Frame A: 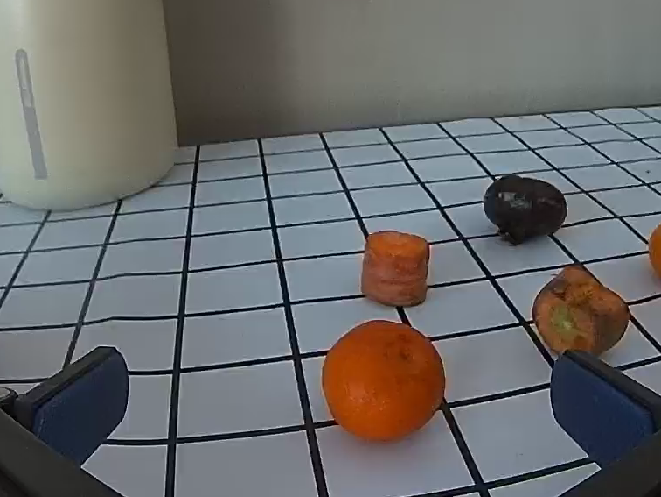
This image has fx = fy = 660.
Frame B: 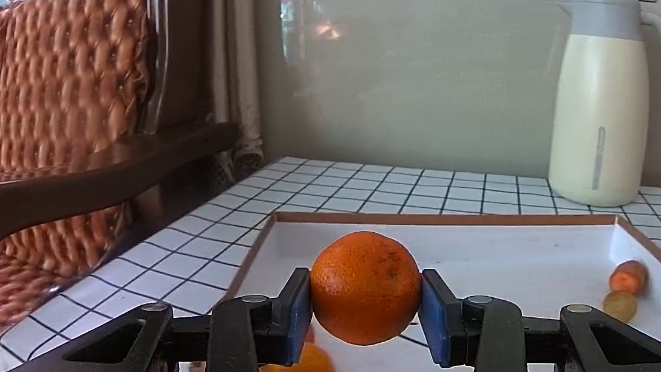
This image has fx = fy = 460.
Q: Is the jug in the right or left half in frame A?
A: left
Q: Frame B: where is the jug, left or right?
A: right
